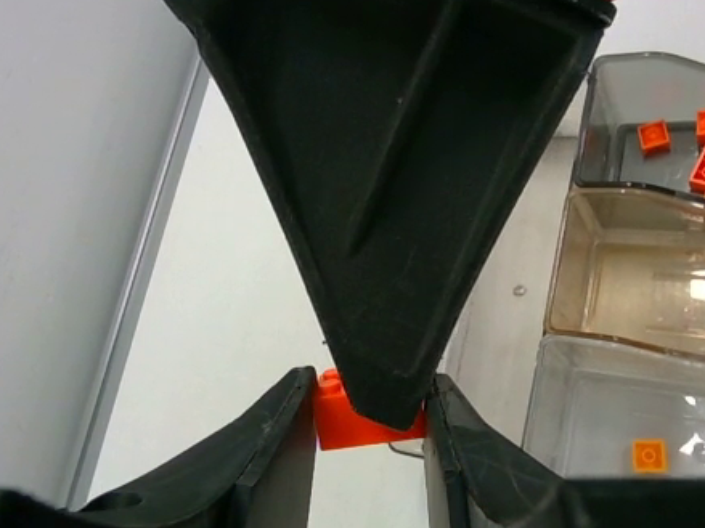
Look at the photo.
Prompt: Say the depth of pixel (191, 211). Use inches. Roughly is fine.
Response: Pixel (191, 211) sits about 22 in away.

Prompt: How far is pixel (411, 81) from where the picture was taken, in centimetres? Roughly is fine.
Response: Approximately 11 cm.

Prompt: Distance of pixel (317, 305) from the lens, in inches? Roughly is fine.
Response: Looks like 5 in.

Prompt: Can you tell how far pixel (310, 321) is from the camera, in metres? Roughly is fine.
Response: It's 0.46 m away.

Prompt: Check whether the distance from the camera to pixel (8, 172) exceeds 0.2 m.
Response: yes

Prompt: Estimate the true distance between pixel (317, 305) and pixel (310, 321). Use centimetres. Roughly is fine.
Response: It comes to 34 cm.

